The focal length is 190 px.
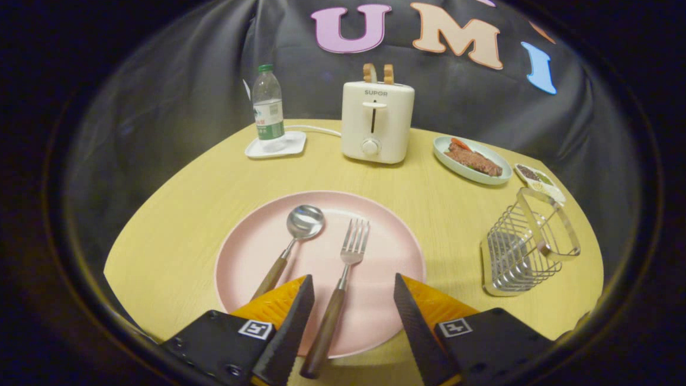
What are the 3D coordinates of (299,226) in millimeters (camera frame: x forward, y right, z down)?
(226, -53, 46)

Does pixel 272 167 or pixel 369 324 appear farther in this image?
pixel 272 167

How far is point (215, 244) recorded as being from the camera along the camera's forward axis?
0.717 ft

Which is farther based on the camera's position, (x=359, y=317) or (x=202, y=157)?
(x=202, y=157)

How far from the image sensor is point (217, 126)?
2.201 feet

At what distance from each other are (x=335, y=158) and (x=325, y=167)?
0.042m

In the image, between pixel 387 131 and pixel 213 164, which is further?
pixel 213 164

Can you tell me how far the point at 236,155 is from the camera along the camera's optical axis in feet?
1.400

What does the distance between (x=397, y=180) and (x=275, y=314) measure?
0.973 ft

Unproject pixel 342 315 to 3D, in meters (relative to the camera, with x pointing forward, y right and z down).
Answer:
(0.146, -0.003, 0.130)

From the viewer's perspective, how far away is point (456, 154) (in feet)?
1.187

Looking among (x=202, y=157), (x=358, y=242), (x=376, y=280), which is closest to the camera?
(x=376, y=280)

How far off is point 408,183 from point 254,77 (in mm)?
771

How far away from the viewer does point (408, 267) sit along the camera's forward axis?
17.5cm

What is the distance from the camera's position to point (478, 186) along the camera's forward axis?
0.317m

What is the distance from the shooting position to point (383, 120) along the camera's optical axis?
299 mm

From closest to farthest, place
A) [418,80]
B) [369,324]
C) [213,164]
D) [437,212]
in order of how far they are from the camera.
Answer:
1. [369,324]
2. [437,212]
3. [213,164]
4. [418,80]

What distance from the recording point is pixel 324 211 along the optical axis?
0.841ft

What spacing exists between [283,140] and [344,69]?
0.411 metres

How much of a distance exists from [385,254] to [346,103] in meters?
0.280

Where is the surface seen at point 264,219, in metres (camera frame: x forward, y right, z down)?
(0.227, -0.099, 0.037)

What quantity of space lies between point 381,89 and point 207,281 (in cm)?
40.0

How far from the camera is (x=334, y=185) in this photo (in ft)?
1.047
